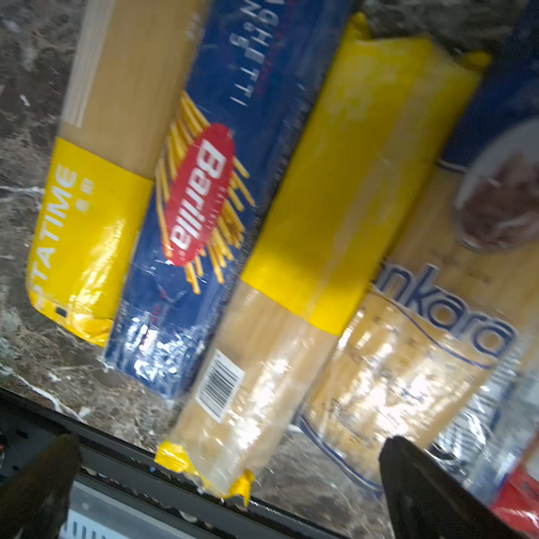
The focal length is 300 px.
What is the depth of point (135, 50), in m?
0.19
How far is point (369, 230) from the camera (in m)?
0.16
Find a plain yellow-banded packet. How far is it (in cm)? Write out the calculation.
Position in the image: (389, 107)
Opposite edges: (260, 235), (367, 282)
Size in the image = sqrt((367 - 260)^2 + (282 - 235)^2) = 117 px
Real size: about 6.6 cm
Distance from the camera = focal length * real size / size in the image = 300 * 6.6 / 117 = 16.9 cm
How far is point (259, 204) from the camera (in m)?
0.18
